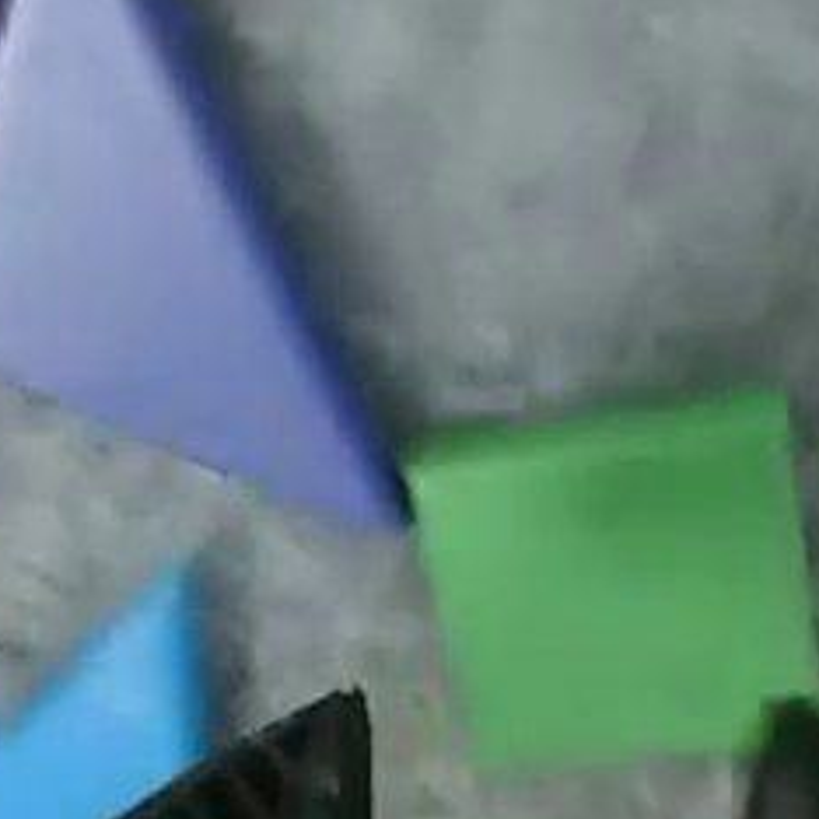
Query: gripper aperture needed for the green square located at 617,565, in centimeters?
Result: 3.4 cm
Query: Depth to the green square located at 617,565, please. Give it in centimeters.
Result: 14.7 cm
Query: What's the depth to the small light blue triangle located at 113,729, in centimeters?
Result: 16.1 cm
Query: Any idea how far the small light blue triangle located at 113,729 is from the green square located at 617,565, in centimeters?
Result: 5.4 cm
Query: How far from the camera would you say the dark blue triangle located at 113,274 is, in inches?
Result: 5.4 in
